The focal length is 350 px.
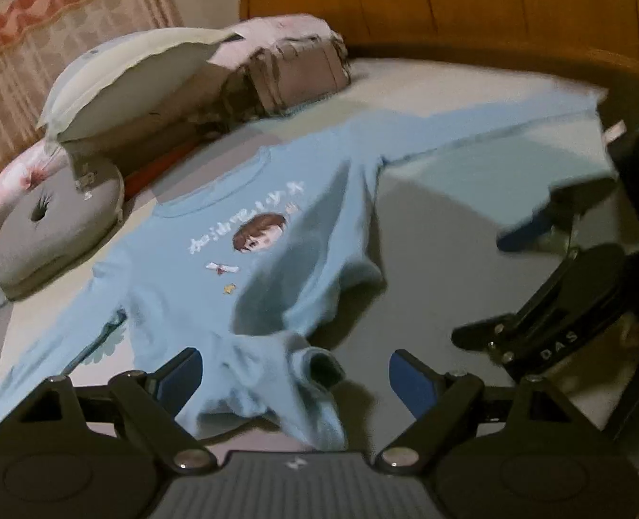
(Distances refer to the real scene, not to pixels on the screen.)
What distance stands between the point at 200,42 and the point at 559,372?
0.750m

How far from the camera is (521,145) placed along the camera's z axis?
378 millimetres

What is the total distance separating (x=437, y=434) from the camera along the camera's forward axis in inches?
2.57

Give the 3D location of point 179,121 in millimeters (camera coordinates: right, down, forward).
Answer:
(-325, -329, 744)

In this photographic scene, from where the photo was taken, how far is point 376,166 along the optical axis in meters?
0.413

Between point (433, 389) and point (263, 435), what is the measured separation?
0.151 meters

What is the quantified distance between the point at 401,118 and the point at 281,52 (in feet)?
1.119

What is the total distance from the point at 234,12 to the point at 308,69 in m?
1.816

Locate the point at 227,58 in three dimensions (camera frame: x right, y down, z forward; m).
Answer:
(-0.215, -0.493, 0.745)

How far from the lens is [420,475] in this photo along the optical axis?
5.4cm

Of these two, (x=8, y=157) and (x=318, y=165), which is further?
(x=8, y=157)

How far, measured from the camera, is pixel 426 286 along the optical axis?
26.8 cm

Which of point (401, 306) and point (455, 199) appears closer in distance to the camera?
point (401, 306)

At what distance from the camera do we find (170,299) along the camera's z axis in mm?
345

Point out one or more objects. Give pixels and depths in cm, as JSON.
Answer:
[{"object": "folded brown blanket", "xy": [296, 69], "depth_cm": 69.6}, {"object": "blue shirt", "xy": [228, 263], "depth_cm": 36.1}, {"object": "pale pillow", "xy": [134, 79], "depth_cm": 53.8}, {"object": "bed", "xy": [432, 215], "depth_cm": 32.9}, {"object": "cartoon boy", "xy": [260, 233], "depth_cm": 38.3}, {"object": "grey round cushion", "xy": [57, 231], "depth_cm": 46.7}]

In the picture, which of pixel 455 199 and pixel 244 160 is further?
pixel 244 160

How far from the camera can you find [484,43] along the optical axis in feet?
2.036

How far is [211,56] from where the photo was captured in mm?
638
